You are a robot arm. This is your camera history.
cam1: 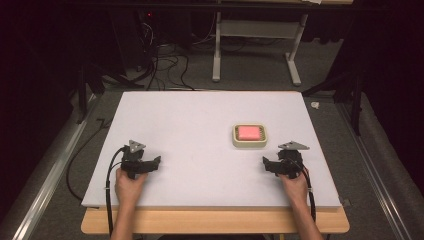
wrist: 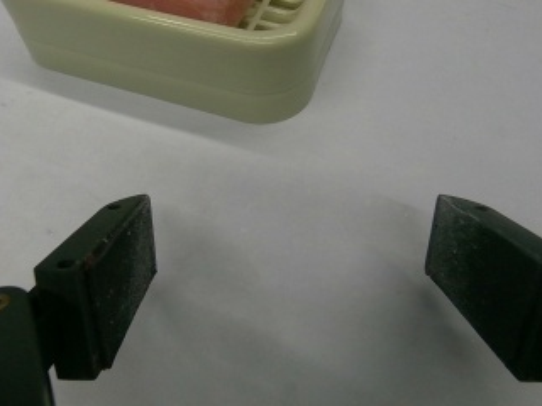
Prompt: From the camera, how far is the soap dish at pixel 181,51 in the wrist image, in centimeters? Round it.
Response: 12

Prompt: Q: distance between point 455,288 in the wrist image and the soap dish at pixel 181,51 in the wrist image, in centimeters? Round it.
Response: 10

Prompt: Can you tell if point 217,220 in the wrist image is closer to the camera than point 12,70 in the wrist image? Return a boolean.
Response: true

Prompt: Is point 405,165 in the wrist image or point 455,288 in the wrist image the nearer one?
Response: point 455,288 in the wrist image

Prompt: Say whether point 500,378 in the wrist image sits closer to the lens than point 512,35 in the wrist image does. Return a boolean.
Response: true

